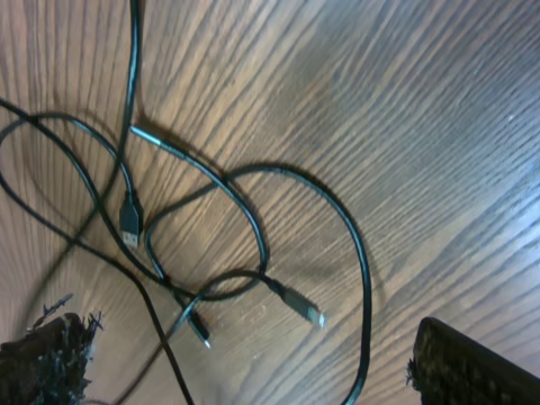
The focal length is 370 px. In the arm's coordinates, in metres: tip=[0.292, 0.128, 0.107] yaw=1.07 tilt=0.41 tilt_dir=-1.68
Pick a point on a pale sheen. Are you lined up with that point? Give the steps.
Pale sheen: at (530, 169)
Where the gripper would land: (342, 152)
Error right in the image ≈ 0.080 m
Error up in the image ≈ 0.007 m (measured in the arm's xy plane; from this camera angle, the point appears below the landing spot)
Image right, in the arm's axes = (cos(yaw), sin(yaw)) = (cos(1.07), sin(1.07)) = (0.480, 0.877)
Image up, in the arm's axes = (-sin(yaw), cos(yaw)) = (-0.877, 0.480)
Move = error right × image right + error up × image up = 0.080 × (0.480, 0.877) + 0.007 × (-0.877, 0.480) = (0.032, 0.074) m
Target = tip + move = (0.292, 0.128) + (0.032, 0.074) = (0.324, 0.202) m
Length of the move = √(0.032² + 0.074²) = 0.081 m
Lined up (within 0.02 m)? 0.081 ≥ 0.02, so no
